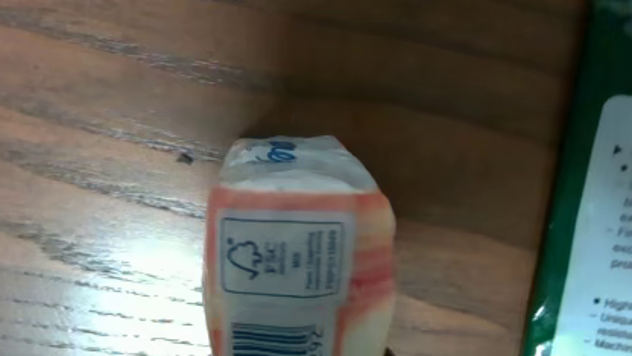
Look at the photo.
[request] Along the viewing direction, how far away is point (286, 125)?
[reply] That's 11.4 cm.
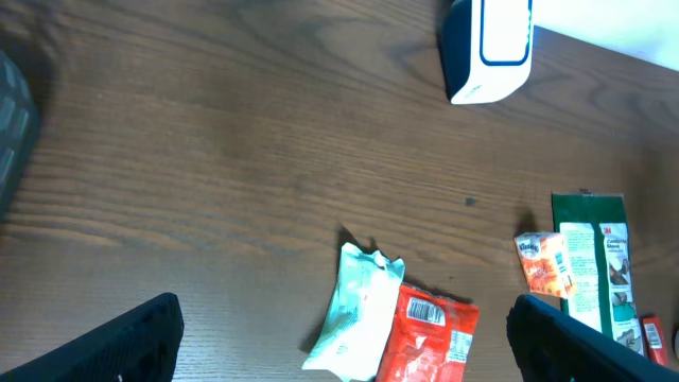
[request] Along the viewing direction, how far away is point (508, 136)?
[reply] That's 46.6 cm.
